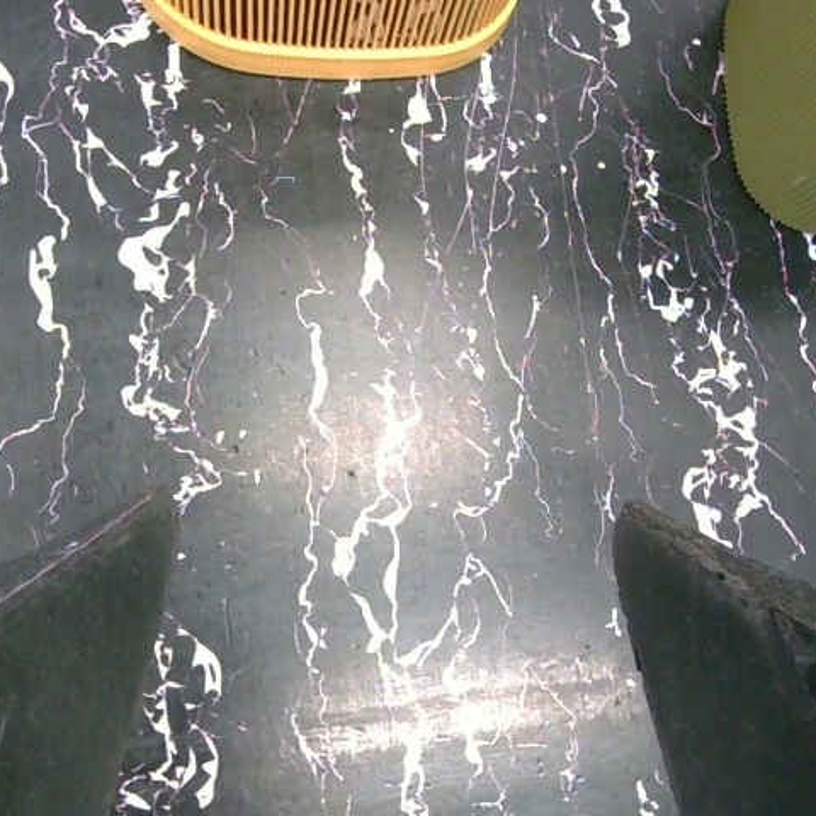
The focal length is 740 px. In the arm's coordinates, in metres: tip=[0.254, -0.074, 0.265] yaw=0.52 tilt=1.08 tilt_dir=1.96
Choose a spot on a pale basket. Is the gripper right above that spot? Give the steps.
Pale basket: at (277, 38)
Going straight down, the gripper lands at: (295, 537)
Error right in the picture ~ -0.020 m
Error up in the picture ~ 0.277 m
Picture right, in the arm's axes = (cos(yaw), sin(yaw)) = (cos(0.52), sin(0.52)) = (0.868, 0.497)
Picture up, in the arm's axes = (-sin(yaw), cos(yaw)) = (-0.497, 0.868)
Move = error right * picture right + error up * picture up = -0.020 * (0.868, 0.497) + 0.277 * (-0.497, 0.868) = (-0.155, 0.230) m
Target = tip + move = (0.254, -0.074) + (-0.155, 0.230) = (0.099, 0.156) m
Length of the move = sqrt((-0.155)**2 + 0.230**2) = 0.277 m
Lined up (within 0.02 m)? 0.277 >= 0.02, so no
